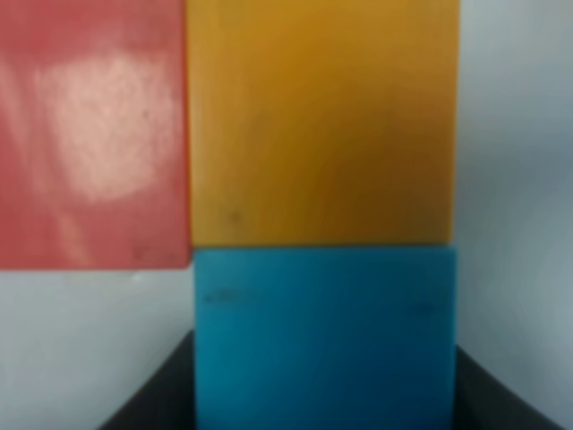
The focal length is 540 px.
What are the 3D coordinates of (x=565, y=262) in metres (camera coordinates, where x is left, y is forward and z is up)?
(-0.065, 0.126, -0.010)

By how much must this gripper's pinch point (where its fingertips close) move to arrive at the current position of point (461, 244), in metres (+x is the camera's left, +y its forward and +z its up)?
(-0.036, 0.004, 0.025)

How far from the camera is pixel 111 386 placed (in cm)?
9.8

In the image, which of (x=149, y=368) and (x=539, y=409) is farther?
(x=149, y=368)

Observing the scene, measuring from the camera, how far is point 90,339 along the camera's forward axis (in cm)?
11.9

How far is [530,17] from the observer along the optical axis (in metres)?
0.121

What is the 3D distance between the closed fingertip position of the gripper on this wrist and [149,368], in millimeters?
35

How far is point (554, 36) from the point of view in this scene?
0.122 m

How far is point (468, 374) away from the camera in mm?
100

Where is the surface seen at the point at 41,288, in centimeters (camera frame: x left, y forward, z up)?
(5.2, 11.7, -1.5)

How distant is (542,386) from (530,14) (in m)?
0.080

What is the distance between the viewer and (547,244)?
0.410 ft

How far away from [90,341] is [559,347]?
0.107m

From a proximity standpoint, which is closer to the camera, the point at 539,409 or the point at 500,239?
the point at 539,409

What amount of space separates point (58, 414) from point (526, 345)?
8.2 centimetres

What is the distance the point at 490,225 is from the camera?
124 millimetres

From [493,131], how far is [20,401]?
0.396 feet

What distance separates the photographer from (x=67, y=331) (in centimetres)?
11.9

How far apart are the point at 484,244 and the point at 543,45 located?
46 millimetres

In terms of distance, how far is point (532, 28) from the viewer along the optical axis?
121 millimetres

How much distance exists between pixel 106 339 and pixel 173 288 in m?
0.018

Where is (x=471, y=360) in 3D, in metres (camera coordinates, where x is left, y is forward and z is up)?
(-0.035, 0.103, -0.027)

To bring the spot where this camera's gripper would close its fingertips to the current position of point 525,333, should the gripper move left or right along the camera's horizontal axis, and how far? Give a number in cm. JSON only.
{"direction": "right", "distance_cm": 5.1}

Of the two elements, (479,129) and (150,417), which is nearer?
(150,417)
